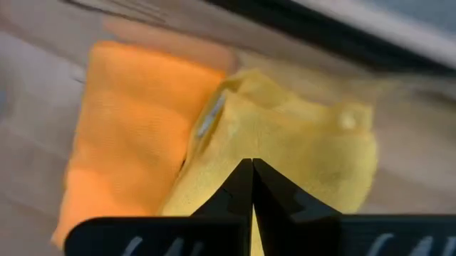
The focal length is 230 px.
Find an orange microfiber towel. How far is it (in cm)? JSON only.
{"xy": [149, 89], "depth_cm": 17.4}
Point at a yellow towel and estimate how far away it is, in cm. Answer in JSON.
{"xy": [309, 137], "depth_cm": 15.7}
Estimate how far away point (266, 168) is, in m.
0.092
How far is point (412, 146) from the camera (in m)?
0.183
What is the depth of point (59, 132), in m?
0.220
